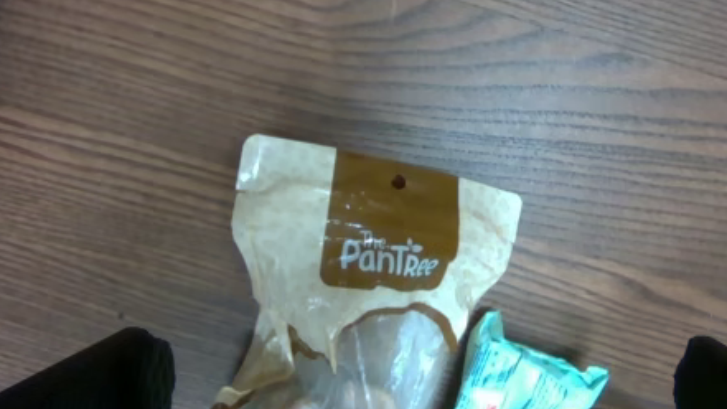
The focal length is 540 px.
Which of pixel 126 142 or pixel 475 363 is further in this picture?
pixel 126 142

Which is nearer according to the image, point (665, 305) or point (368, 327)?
point (368, 327)

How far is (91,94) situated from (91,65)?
16mm

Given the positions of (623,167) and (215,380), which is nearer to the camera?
(623,167)

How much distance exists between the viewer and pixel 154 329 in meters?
0.316

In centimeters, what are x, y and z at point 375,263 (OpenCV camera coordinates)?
(0.6, 2.7, 25.2)

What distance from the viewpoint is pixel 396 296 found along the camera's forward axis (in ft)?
0.856

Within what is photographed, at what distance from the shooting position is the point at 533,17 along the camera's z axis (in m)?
0.288

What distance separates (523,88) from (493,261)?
0.323 feet

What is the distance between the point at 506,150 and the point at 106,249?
0.753ft

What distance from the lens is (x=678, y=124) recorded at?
11.42 inches

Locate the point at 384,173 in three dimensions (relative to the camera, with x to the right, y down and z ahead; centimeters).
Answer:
(1.1, -1.5, 26.7)

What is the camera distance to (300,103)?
0.981 feet

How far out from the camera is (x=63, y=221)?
31.2 cm

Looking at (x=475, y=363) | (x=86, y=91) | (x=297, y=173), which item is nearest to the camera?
(x=297, y=173)

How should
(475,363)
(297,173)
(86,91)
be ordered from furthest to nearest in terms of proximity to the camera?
(86,91) > (475,363) > (297,173)

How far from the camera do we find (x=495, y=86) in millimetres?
293

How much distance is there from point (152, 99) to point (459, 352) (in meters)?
0.217

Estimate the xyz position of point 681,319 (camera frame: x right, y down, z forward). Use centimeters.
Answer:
(18.8, 6.8, 30.2)

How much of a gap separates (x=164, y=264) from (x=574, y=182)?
0.772ft

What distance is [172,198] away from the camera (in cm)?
30.7

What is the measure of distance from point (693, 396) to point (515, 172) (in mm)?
218

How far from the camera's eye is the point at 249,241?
25.4cm
